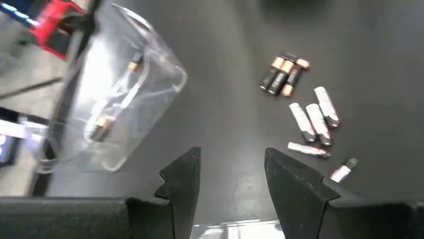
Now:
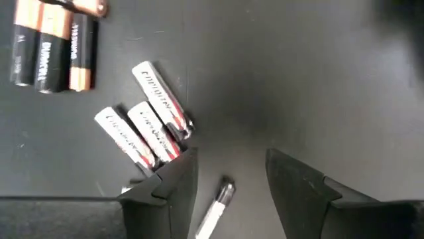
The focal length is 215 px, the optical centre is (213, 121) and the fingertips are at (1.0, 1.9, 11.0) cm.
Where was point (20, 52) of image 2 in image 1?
[270, 75]
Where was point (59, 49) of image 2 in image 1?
[284, 77]
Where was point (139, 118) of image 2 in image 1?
[311, 110]
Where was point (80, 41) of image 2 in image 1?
[293, 75]
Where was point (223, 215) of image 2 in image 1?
[348, 175]
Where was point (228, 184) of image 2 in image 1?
[353, 158]
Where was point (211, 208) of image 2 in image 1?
[340, 168]
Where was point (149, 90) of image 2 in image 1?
[321, 98]
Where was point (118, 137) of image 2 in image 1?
[298, 116]
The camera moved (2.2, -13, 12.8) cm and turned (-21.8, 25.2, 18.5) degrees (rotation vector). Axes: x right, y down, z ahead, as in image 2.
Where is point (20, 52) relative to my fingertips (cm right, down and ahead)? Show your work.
Same point in image 1: (270, 75)
Lens distortion: small
With the camera's turn undone = (270, 75) rotated by (21.8, -25.2, -18.5) degrees = (139, -26)
Parallax in x = 139 − 20 = 119 px
Pixels from centre = 139 − 213 = -74 px
Depth = (focal length × move right − pixels from centre × move ahead) / parallax = (215 × 2.2 − (-74) × 12.8) / 119 = (473 − (-947.2)) / 119 = 1420.2 / 119 = 11.9 cm
Right of the camera = (x − centre x) × depth / focal length = (20 − 213) × 11.9 / 215 = -10.7 cm
Down from the camera = (y − centre y) × depth / focal length = (52 − 121) × 11.9 / 215 = -3.8 cm
Offset = (right, down, depth) − fingertips = (-10.7, -3.8, 11.9) − (1.0, 1.9, 11.0) = (-11.7, -5.7, 0.9) cm
Between the fingers? no
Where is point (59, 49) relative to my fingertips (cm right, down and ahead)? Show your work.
Same point in image 1: (284, 77)
Lens distortion: small
With the camera's turn undone = (284, 77) rotated by (21.8, -25.2, -18.5) degrees = (156, -26)
Parallax in x = 156 − 59 = 97 px
Pixels from centre = 156 − 213 = -57 px
Depth = (focal length × move right − pixels from centre × move ahead) / parallax = (215 × 2.2 − (-57) × 12.8) / 97 = (473 − (-729.6)) / 97 = 1202.6 / 97 = 12.4 cm
Right of the camera = (x − centre x) × depth / focal length = (59 − 213) × 12.4 / 215 = -8.9 cm
Down from the camera = (y − centre y) × depth / focal length = (49 − 121) × 12.4 / 215 = -4.2 cm
Offset = (right, down, depth) − fingertips = (-8.9, -4.2, 12.4) − (1.0, 1.9, 11.0) = (-9.9, -6.1, 1.4) cm
Between the fingers? no
